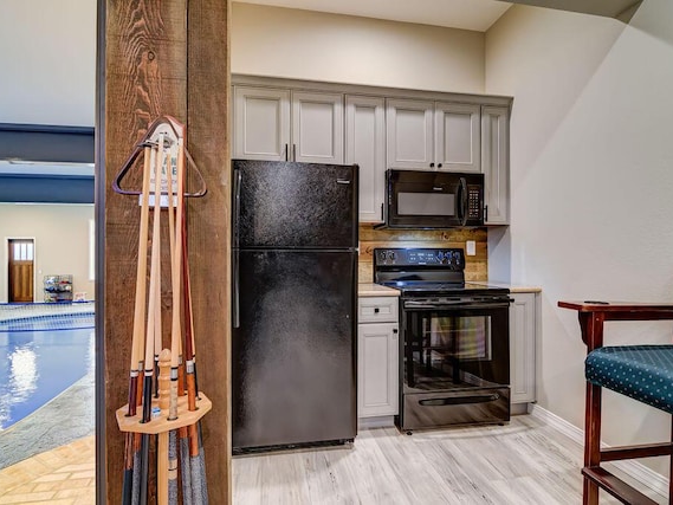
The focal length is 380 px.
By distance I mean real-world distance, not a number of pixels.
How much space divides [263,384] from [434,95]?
234 cm

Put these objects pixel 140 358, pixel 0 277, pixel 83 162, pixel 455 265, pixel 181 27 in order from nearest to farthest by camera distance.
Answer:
pixel 140 358
pixel 181 27
pixel 455 265
pixel 83 162
pixel 0 277

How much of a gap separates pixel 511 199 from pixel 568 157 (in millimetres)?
594

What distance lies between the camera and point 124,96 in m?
1.19

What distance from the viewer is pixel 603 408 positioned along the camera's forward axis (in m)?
2.14

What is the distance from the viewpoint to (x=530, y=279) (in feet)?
9.05

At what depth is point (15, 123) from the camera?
417 centimetres

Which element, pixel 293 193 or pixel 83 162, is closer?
pixel 293 193

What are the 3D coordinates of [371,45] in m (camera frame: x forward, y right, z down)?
(3.14, 0.29, -1.70)

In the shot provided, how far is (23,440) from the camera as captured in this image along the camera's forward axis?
98.1 inches

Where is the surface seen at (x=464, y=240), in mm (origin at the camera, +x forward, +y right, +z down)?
(3195, 1068, -99)

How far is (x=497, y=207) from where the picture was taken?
9.72 feet

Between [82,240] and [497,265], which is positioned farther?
[82,240]

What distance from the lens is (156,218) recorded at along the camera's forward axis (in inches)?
40.7

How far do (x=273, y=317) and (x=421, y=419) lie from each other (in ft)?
3.83

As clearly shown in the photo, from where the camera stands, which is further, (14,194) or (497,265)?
(14,194)

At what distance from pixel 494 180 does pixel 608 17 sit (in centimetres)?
117

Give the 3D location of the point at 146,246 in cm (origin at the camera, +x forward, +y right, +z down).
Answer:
(102, -51, -2)

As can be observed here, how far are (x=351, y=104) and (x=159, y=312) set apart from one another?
2.20 meters

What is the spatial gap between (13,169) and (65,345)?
9.29 feet

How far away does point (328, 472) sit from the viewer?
6.67 ft

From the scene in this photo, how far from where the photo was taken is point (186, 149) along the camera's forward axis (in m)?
1.21

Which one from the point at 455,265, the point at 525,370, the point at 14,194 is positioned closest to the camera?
the point at 525,370
